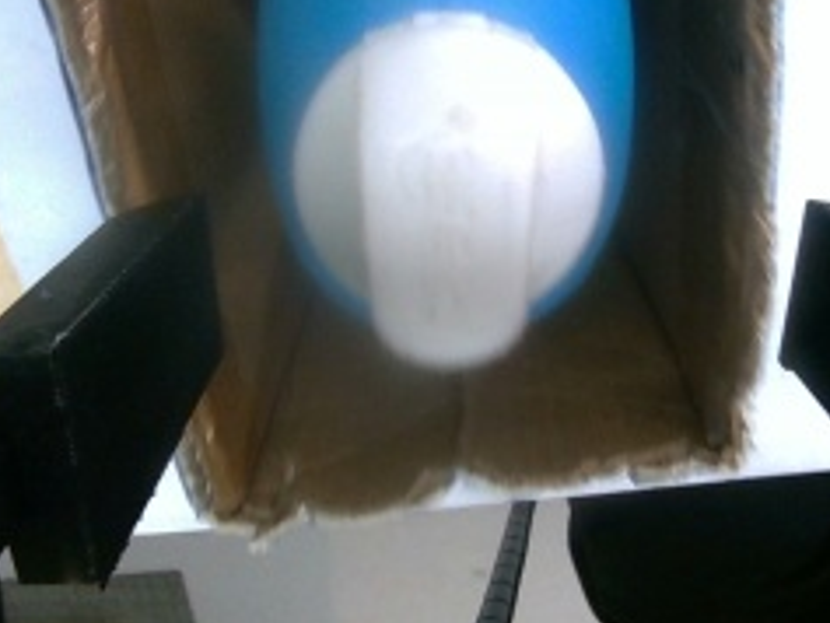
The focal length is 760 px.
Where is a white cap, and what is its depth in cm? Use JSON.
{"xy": [450, 180], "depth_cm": 7.8}
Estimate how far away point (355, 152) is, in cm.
8.1
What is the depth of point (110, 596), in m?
1.205
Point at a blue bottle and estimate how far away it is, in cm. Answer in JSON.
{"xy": [446, 40], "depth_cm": 8.1}
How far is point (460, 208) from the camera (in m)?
0.079
